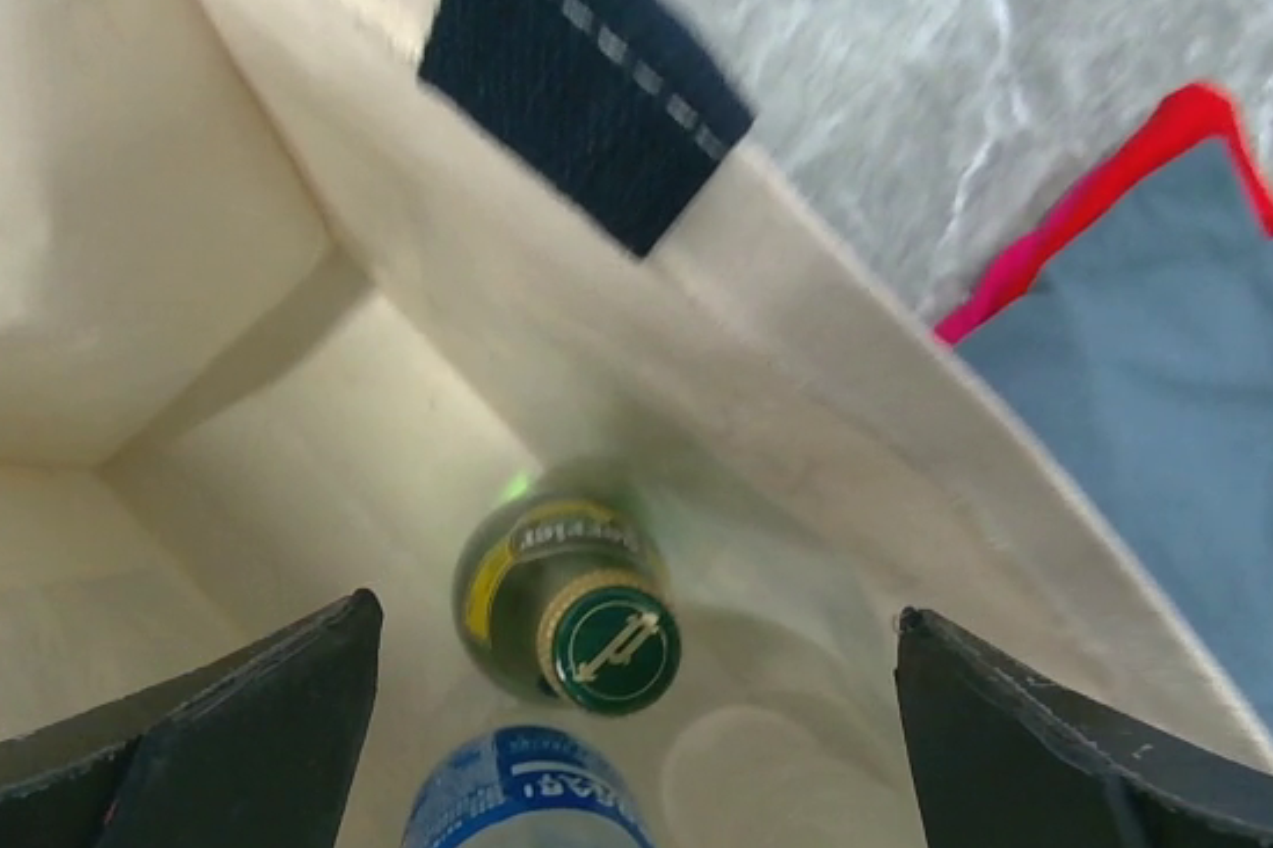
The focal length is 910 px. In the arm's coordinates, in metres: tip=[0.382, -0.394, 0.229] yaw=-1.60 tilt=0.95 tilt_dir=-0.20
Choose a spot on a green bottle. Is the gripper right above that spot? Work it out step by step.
Green bottle: pixel (564, 615)
Where the gripper would land: (613, 615)
Error right in the picture ≈ -0.009 m
Error up in the picture ≈ 0.000 m
Picture right, in the arm's axes = (cos(yaw), sin(yaw)) = (cos(-1.60), sin(-1.60)) = (-0.029, -1.000)
Picture up, in the arm's axes = (-sin(yaw), cos(yaw)) = (1.000, -0.029)
Move = error right × picture right + error up × picture up = -0.009 × (-0.029, -1.000) + 0.000 × (1.000, -0.029) = (0.000, 0.009) m
Target = tip + move = (0.382, -0.394) + (0.000, 0.009) = (0.382, -0.385) m
Length of the move = √(0.000² + 0.009²) = 0.009 m
Lined up (within 0.02 m)? 0.009 < 0.02, so yes
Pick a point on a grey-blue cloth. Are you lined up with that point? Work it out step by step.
Grey-blue cloth: pixel (1176, 357)
Where the gripper would land: (613, 615)
Error right in the picture ≈ 0.241 m
Error up in the picture ≈ 0.092 m
Picture right, in the arm's axes = (cos(yaw), sin(yaw)) = (cos(-1.60), sin(-1.60)) = (-0.029, -1.000)
Picture up, in the arm's axes = (-sin(yaw), cos(yaw)) = (1.000, -0.029)
Move = error right × picture right + error up × picture up = 0.241 × (-0.029, -1.000) + 0.092 × (1.000, -0.029) = (0.085, -0.244) m
Target = tip + move = (0.382, -0.394) + (0.085, -0.244) = (0.467, -0.638) m
Length of the move = √(0.085² + (-0.244)²) = 0.258 m
Lined up (within 0.02 m)? 0.258 ≥ 0.02, so no
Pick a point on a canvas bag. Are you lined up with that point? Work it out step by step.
Canvas bag: pixel (265, 311)
Where the gripper would land: (613, 615)
Error right in the picture ≈ -0.096 m
Error up in the picture ≈ 0.093 m
Picture right, in the arm's axes = (cos(yaw), sin(yaw)) = (cos(-1.60), sin(-1.60)) = (-0.029, -1.000)
Picture up, in the arm's axes = (-sin(yaw), cos(yaw)) = (1.000, -0.029)
Move = error right × picture right + error up × picture up = -0.096 × (-0.029, -1.000) + 0.093 × (1.000, -0.029) = (0.096, 0.093) m
Target = tip + move = (0.382, -0.394) + (0.096, 0.093) = (0.478, -0.301) m
Length of the move = √(0.096² + 0.093²) = 0.134 m
Lined up (within 0.02 m)? 0.134 ≥ 0.02, so no
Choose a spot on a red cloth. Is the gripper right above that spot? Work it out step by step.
Red cloth: pixel (1197, 114)
Where the gripper would land: (613, 615)
Error right in the picture ≈ 0.255 m
Error up in the picture ≈ 0.193 m
Picture right, in the arm's axes = (cos(yaw), sin(yaw)) = (cos(-1.60), sin(-1.60)) = (-0.029, -1.000)
Picture up, in the arm's axes = (-sin(yaw), cos(yaw)) = (1.000, -0.029)
Move = error right × picture right + error up × picture up = 0.255 × (-0.029, -1.000) + 0.193 × (1.000, -0.029) = (0.186, -0.261) m
Target = tip + move = (0.382, -0.394) + (0.186, -0.261) = (0.568, -0.655) m
Length of the move = √(0.186² + (-0.261)²) = 0.320 m
Lined up (within 0.02 m)? 0.320 ≥ 0.02, so no
